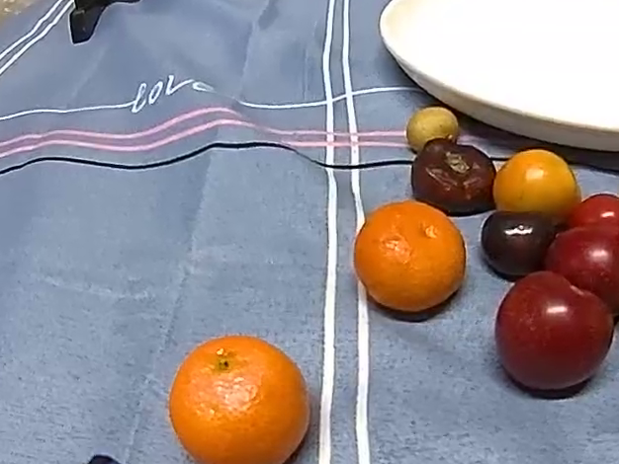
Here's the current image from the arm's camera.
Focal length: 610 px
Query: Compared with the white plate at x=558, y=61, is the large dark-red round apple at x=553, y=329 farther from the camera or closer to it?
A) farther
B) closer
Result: B
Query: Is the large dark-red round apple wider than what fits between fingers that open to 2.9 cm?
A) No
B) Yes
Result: B
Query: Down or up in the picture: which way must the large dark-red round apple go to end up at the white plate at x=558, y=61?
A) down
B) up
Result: B
